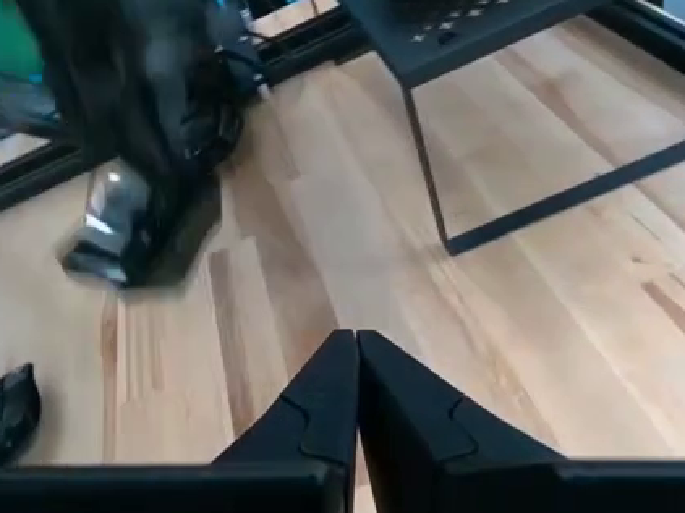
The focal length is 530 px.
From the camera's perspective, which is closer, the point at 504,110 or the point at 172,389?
the point at 172,389

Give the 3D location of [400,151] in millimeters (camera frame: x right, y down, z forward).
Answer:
(50, -92, 465)

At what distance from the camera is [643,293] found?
321 mm

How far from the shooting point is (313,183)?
472 millimetres

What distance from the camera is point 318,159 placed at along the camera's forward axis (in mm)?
493

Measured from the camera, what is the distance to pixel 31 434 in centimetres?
36.8

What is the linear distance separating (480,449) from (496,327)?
0.285m

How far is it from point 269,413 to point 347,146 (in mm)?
441

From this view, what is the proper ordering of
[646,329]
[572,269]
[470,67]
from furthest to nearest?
[470,67] > [572,269] > [646,329]

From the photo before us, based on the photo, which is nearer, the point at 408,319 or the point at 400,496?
the point at 400,496

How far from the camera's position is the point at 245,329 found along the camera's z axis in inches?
15.31

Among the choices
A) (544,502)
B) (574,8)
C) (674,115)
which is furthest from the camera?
(674,115)

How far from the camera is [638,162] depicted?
1.258ft

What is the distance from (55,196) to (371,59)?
39.2 cm

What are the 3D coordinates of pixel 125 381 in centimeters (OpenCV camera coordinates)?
(-16.6, 9.5, 39.1)

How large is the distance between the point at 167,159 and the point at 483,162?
24.3 cm

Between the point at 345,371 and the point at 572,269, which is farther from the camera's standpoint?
the point at 572,269

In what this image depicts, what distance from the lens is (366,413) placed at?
8.9cm

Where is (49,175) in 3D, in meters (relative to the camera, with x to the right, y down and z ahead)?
(-0.347, -0.096, 0.602)

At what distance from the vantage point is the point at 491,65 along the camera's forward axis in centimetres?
50.5

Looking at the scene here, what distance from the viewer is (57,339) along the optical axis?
0.440 meters

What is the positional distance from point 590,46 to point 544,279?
25.8 centimetres

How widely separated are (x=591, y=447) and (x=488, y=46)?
21.2 centimetres
